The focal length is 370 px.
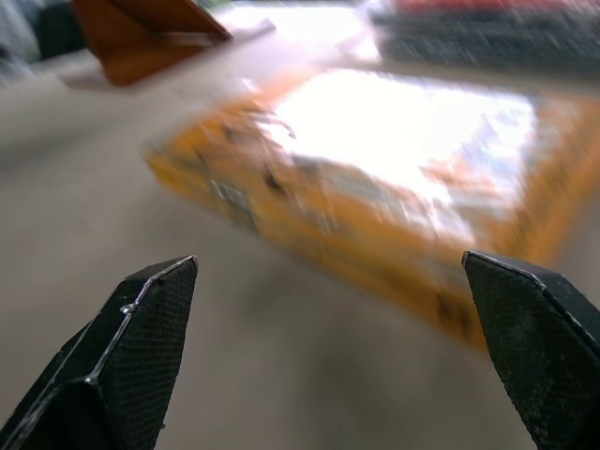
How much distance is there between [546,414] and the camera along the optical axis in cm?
6.6

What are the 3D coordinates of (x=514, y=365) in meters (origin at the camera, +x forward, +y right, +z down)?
(0.076, 0.045, 0.029)

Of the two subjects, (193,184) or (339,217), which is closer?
(339,217)

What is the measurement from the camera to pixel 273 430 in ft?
0.315

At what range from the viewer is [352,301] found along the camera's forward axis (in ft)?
0.443

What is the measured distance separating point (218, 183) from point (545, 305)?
0.450 feet

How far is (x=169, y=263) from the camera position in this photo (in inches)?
3.60

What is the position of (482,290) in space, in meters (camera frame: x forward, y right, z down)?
(0.090, 0.046, 0.016)

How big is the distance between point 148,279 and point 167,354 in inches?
0.65

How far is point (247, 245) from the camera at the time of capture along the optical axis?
168mm

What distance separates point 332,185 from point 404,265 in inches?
1.99

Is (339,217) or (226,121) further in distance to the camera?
(226,121)

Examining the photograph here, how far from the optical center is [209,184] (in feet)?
0.581

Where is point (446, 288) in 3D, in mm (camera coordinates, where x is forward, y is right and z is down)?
(105, 43, 18)

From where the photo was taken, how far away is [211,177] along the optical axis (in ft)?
0.580

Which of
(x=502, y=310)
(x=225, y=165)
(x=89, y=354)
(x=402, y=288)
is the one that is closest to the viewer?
(x=89, y=354)

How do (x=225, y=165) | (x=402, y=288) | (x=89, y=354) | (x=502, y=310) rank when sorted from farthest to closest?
(x=225, y=165), (x=402, y=288), (x=502, y=310), (x=89, y=354)

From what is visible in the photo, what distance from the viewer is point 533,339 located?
7.0 centimetres

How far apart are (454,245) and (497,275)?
37 millimetres

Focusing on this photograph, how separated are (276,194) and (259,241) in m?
0.026

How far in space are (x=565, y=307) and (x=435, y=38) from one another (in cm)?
31.3

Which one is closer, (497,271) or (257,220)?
(497,271)

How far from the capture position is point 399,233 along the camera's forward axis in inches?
4.93
